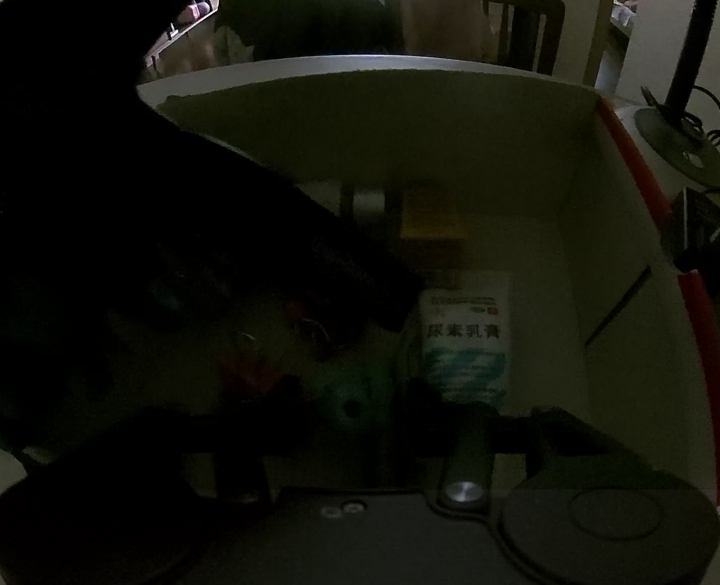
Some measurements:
The scene depth at the spot at (465, 115) is 181 millimetres.
The direct distance between the spot at (546, 242) and the spot at (588, 131) works out to 80 millimetres.
The 3D distance between the spot at (666, 175) and the spot at (543, 407) comes to 233 millimetres.
The vector from the spot at (465, 115) to the spot at (619, 207) has a length of 94 millimetres.
Of the spot at (543, 407) and the spot at (480, 205), the lower depth value goes to the spot at (543, 407).
Relative to the camera, the spot at (666, 175) sits at a depth of 225 millimetres.
